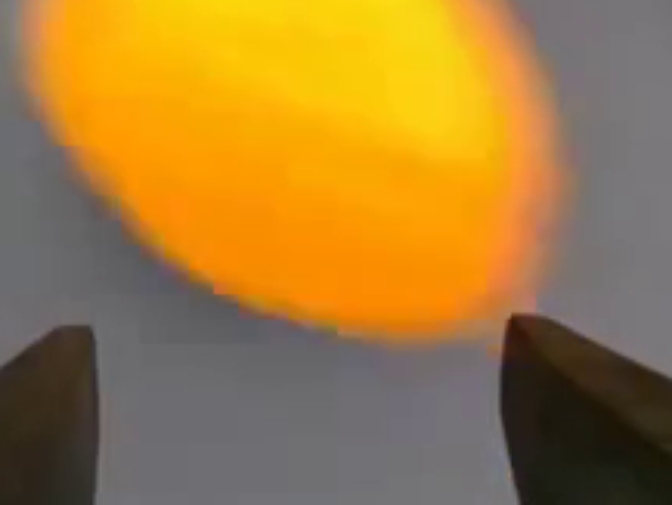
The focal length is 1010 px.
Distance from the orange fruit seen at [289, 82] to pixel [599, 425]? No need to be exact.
0.05 m
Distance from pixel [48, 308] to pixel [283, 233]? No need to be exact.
0.05 m
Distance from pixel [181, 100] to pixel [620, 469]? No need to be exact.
0.06 m
